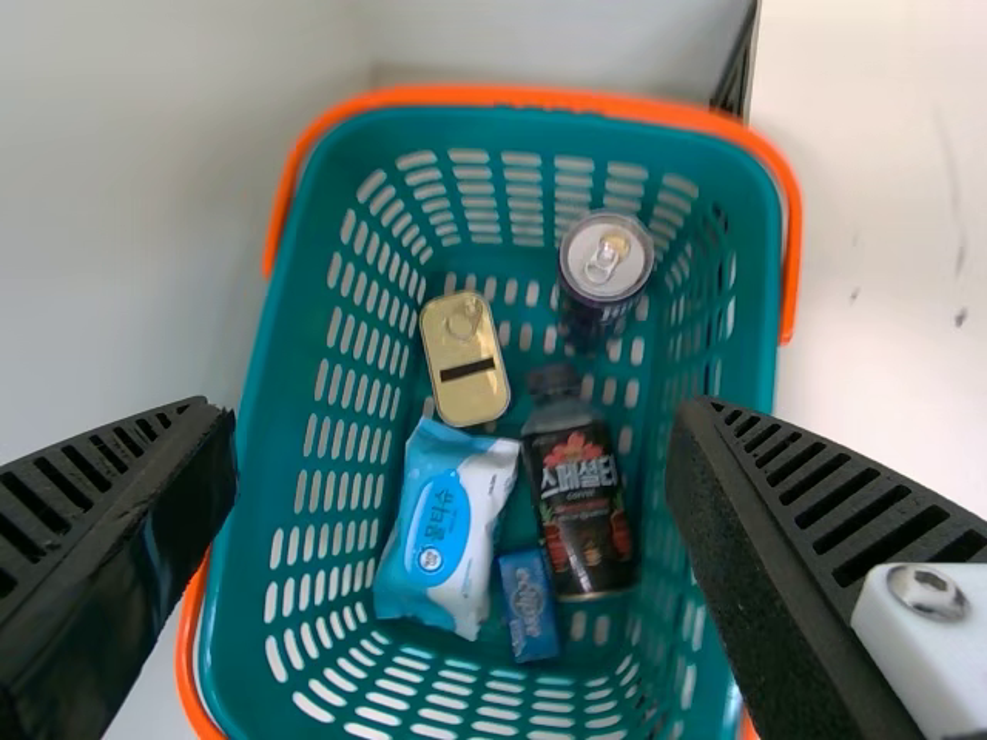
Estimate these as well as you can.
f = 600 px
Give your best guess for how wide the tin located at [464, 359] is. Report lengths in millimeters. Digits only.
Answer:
55
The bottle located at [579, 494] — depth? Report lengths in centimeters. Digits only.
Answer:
41
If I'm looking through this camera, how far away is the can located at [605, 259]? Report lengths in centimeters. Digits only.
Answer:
35
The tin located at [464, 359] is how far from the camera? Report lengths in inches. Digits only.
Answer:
18
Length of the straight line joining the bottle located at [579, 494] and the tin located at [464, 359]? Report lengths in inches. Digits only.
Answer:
5
